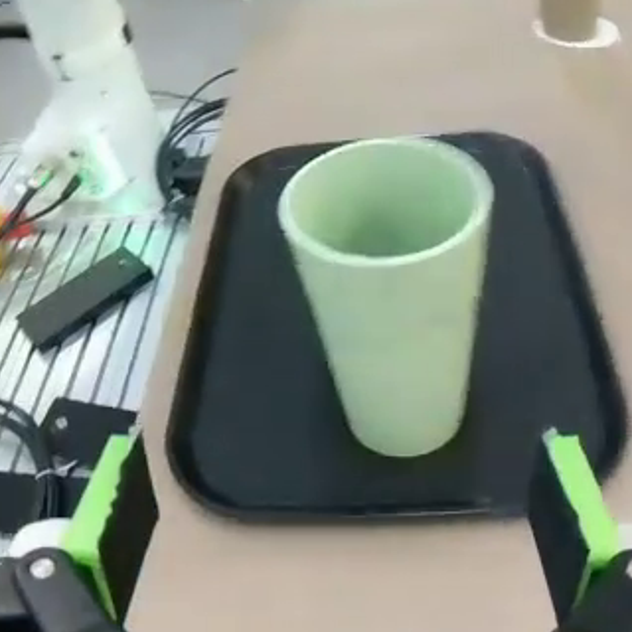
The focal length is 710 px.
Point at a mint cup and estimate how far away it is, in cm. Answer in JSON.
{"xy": [384, 218], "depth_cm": 34.4}
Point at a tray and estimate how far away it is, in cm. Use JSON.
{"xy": [259, 445], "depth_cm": 40.3}
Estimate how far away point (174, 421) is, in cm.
41.0
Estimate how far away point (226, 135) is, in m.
0.667
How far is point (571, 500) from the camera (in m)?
0.111
